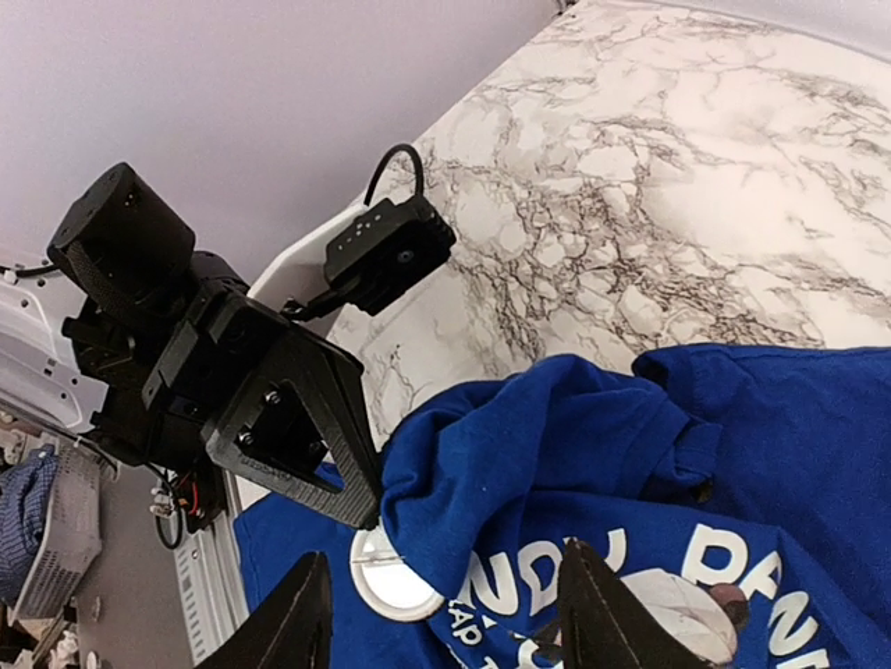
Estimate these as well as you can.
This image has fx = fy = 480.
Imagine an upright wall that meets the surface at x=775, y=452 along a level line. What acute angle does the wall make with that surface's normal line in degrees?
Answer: 3 degrees
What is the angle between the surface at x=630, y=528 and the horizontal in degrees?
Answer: 40 degrees
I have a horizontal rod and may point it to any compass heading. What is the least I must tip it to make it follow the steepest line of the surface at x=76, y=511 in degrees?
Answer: 71 degrees
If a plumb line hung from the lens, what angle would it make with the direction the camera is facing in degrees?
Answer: 45 degrees
